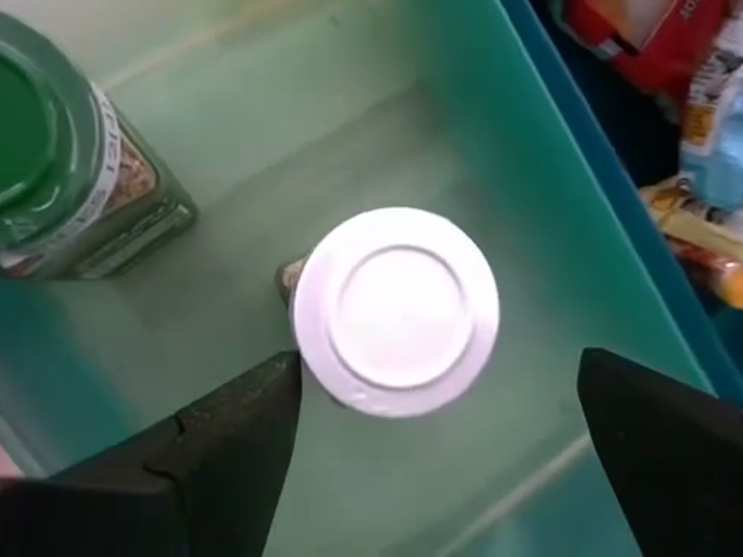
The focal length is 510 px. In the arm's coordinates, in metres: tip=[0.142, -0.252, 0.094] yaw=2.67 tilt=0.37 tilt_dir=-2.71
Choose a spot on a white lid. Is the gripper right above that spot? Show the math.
White lid: pixel (396, 297)
Spot straight below the gripper: (439, 368)
Error right in the image ≈ -0.009 m
Error up in the image ≈ 0.016 m
Image right, in the arm's axes = (cos(yaw), sin(yaw)) = (cos(2.67), sin(2.67)) = (-0.891, 0.454)
Image up, in the arm's axes = (-sin(yaw), cos(yaw)) = (-0.454, -0.891)
Move = error right · image right + error up · image up = -0.009 · (-0.891, 0.454) + 0.016 · (-0.454, -0.891) = (0.001, -0.018) m
Goal = tip + move = (0.142, -0.252) + (0.001, -0.018) = (0.143, -0.270) m
Distance to move = √(0.001² + (-0.018)²) = 0.018 m
Lined up (within 0.02 m)? 0.018 < 0.02, so yes
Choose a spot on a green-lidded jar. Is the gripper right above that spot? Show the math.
Green-lidded jar: pixel (36, 189)
Spot straight below the gripper: (439, 368)
Error right in the image ≈ -0.076 m
Error up in the image ≈ 0.037 m
Image right, in the arm's axes = (cos(yaw), sin(yaw)) = (cos(2.67), sin(2.67)) = (-0.891, 0.454)
Image up, in the arm's axes = (-sin(yaw), cos(yaw)) = (-0.454, -0.891)
Move = error right · image right + error up · image up = -0.076 · (-0.891, 0.454) + 0.037 · (-0.454, -0.891) = (0.051, -0.067) m
Goal = tip + move = (0.142, -0.252) + (0.051, -0.067) = (0.193, -0.319) m
Distance to move = √(0.051² + (-0.067)²) = 0.084 m
Lined up (within 0.02 m)? 0.084 ≥ 0.02, so no
